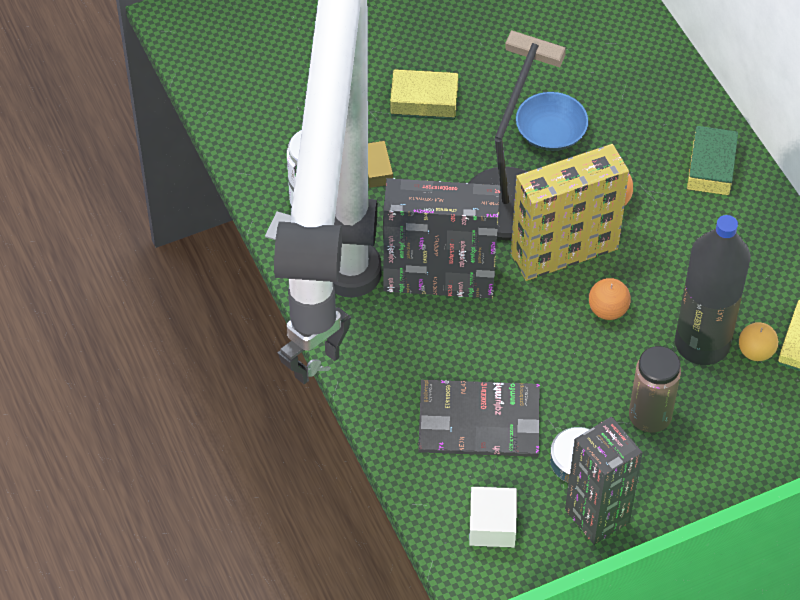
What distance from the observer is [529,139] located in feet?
12.051

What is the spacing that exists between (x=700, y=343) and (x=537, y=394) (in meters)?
0.263

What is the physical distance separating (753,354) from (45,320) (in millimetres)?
1556

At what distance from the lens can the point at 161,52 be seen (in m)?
3.824

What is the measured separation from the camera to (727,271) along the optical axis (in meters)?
3.266

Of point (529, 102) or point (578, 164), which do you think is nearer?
point (578, 164)

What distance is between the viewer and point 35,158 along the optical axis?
4.598 meters

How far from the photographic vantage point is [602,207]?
3.471m

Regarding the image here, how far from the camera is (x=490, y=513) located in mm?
3257

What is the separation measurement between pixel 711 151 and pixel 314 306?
1.036 meters

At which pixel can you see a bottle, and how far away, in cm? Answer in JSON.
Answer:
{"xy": [712, 294], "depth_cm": 330.7}

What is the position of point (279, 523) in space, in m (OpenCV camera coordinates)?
(-0.223, 0.414, 4.111)

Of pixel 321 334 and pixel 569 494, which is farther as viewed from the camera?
pixel 569 494

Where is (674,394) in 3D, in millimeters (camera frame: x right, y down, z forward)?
(411, 141, 3319)

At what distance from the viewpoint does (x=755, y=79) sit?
11.991 feet

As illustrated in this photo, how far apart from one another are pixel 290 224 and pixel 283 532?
138.6 cm

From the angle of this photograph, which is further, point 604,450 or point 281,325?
point 281,325

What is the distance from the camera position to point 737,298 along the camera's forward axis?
3335 millimetres
